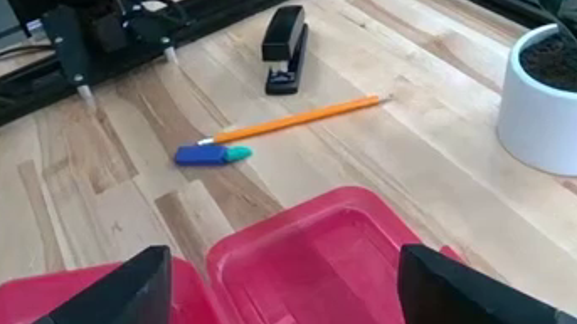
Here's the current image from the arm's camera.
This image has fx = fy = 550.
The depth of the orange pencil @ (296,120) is 0.504 m.
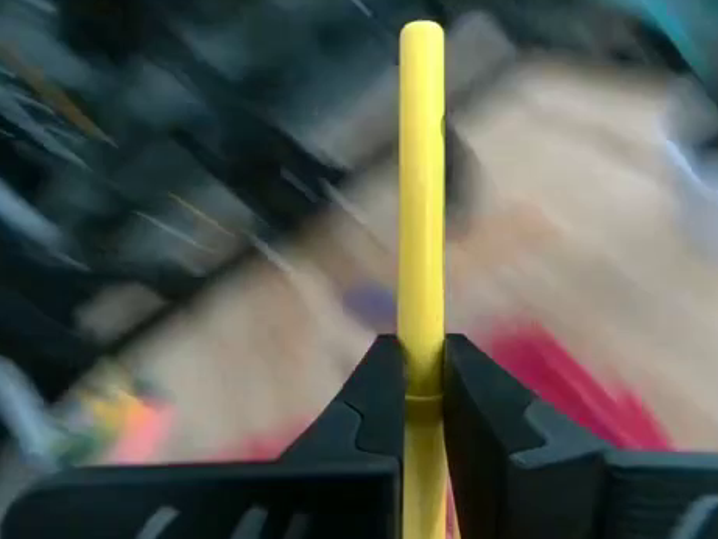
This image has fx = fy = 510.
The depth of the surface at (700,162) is 0.311 m.
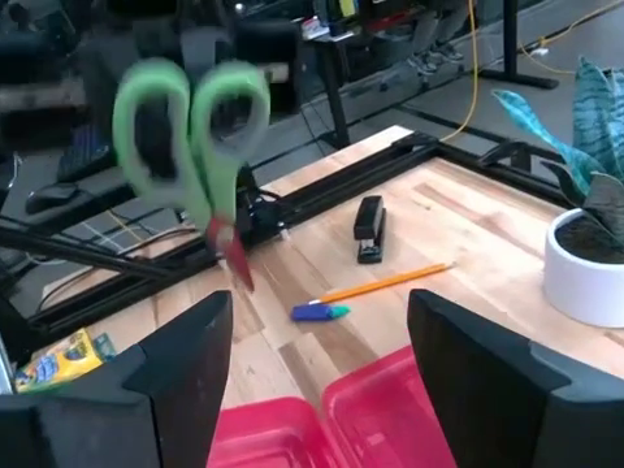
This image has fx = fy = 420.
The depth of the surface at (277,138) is 3.429 m.
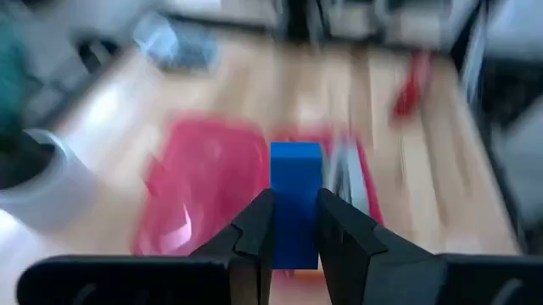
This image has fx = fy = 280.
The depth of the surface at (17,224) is 0.357 m.
